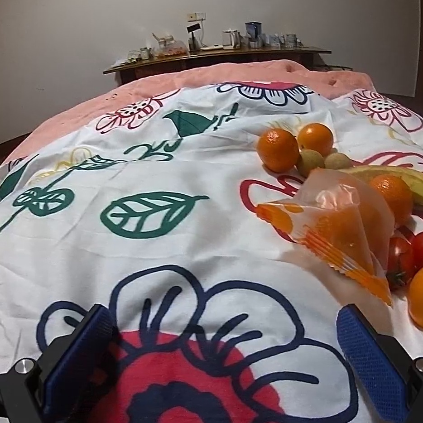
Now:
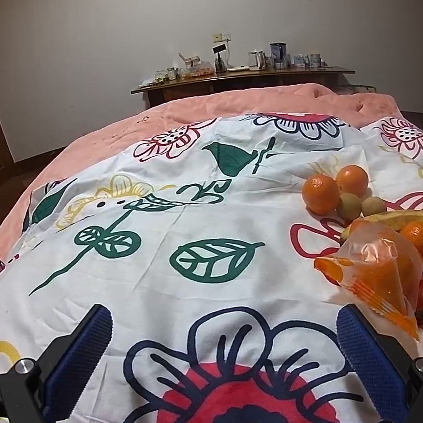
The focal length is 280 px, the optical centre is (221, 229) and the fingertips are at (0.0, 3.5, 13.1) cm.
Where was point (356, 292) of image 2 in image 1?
[310, 245]
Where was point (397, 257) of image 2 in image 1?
[360, 204]
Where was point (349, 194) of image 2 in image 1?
[311, 150]
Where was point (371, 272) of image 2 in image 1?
[327, 220]
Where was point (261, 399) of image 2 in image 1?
[190, 375]
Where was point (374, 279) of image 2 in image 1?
[331, 229]
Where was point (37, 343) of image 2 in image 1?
out of view
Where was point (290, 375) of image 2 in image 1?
[225, 346]
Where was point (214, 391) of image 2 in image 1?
[133, 364]
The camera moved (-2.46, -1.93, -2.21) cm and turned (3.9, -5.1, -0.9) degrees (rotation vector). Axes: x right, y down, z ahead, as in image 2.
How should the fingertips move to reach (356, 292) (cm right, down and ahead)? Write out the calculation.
Same point in image 1: (310, 245)
Lens distortion: too large to triangulate
Depth by eye ~ 14.6 cm
Right of the camera ~ 7.8 cm
Down from the camera ~ 3.6 cm
Offset = (right, down, depth) - fingertips = (7.8, 3.6, 14.6) - (0.0, 3.5, 13.1) = (7.8, 0.1, 1.5) cm
Between the fingers? no
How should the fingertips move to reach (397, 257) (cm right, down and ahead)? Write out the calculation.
Same point in image 1: (360, 204)
Lens distortion: too large to triangulate
Depth by eye ~ 14.6 cm
Right of the camera ~ 10.8 cm
Down from the camera ~ 1.7 cm
Offset = (right, down, depth) - fingertips = (10.8, 1.7, 14.6) - (0.0, 3.5, 13.1) = (10.8, -1.8, 1.5) cm
Between the fingers? no
